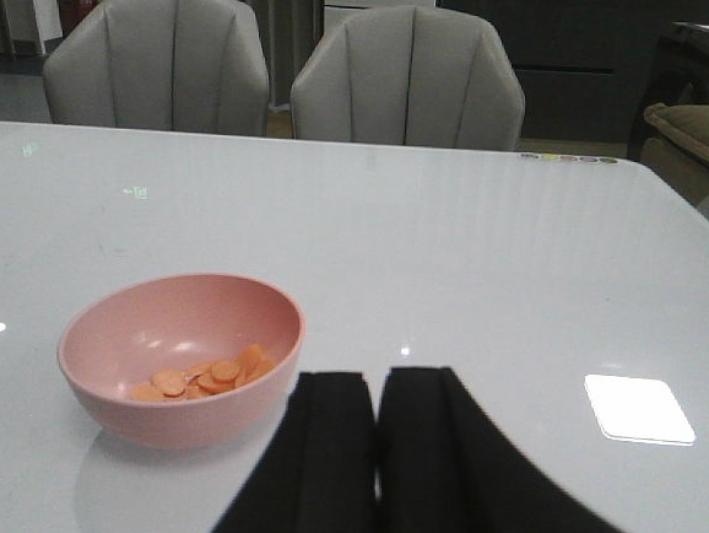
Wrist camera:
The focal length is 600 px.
[INFO] the point at (16, 470) depth (from camera): 33 cm
[INFO] the ham at (200, 377) depth (from camera): 38 cm
[INFO] the point at (671, 231) depth (from camera): 66 cm
[INFO] the point at (271, 346) depth (from camera): 40 cm
